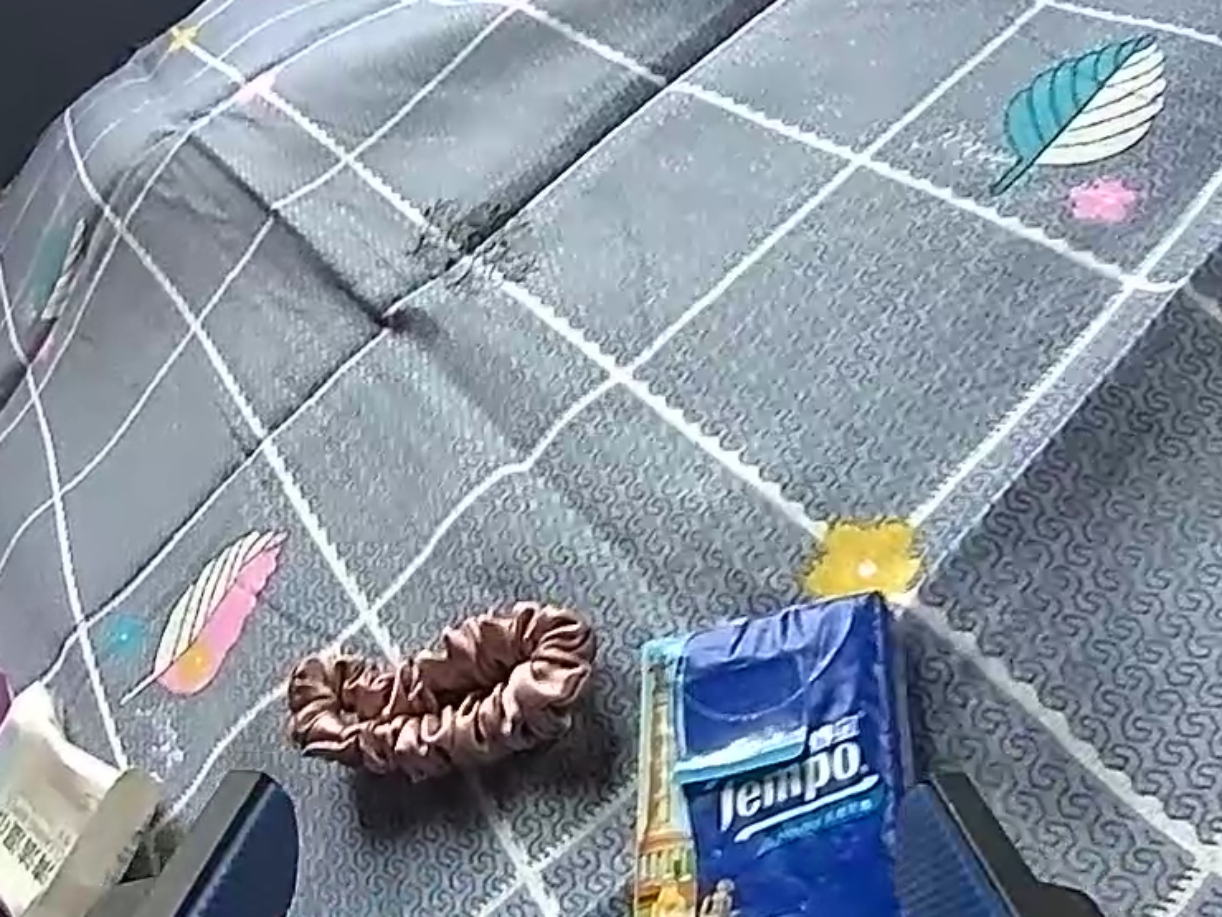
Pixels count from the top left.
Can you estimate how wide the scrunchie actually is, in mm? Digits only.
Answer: 31
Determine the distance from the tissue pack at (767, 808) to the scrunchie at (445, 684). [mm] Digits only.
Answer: 102
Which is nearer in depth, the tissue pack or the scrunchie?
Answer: tissue pack
